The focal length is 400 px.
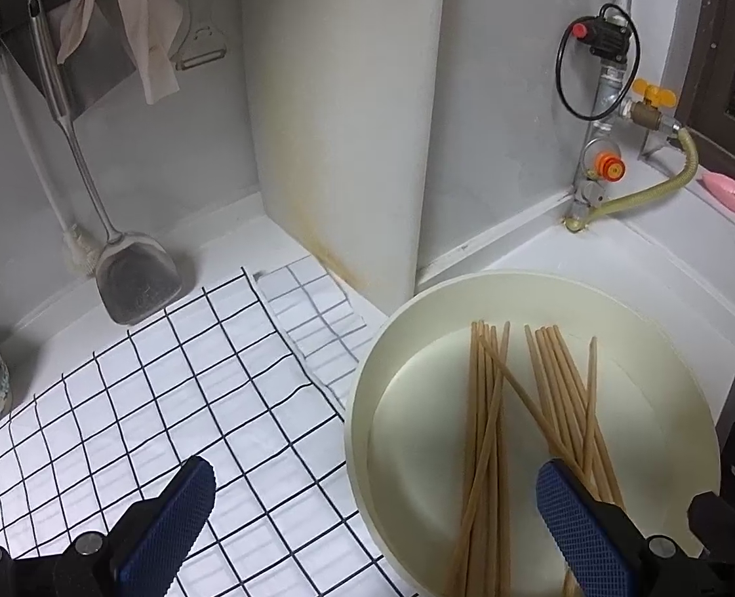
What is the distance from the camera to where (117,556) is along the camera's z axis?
0.057 m

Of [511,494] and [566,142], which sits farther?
[566,142]

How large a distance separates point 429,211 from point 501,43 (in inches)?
6.58

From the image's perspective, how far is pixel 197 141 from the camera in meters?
0.429

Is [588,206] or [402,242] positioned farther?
[588,206]

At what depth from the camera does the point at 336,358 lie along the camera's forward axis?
372mm

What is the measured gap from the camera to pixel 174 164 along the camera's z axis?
427 millimetres

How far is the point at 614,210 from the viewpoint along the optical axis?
1.454 ft

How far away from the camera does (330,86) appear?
0.302m

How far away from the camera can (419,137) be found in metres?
0.266

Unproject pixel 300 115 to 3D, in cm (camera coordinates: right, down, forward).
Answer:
(-6.4, -17.8, 35.7)

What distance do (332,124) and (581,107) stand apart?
0.304 m

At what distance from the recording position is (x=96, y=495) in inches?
10.69

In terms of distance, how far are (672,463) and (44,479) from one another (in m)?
0.591

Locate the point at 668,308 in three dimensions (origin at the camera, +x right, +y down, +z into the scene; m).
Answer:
(0.387, 0.001, 0.413)

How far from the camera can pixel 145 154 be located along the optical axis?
39.4cm

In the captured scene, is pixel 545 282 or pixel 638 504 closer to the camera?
pixel 638 504

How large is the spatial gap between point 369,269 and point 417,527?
240 millimetres

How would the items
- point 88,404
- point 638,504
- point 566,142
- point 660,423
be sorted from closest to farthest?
1. point 638,504
2. point 660,423
3. point 88,404
4. point 566,142

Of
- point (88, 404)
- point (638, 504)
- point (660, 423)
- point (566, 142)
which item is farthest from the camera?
point (566, 142)

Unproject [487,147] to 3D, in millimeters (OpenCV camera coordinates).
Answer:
(111, -144, 349)

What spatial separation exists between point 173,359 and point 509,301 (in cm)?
32.9

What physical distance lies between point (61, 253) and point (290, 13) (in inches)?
14.34
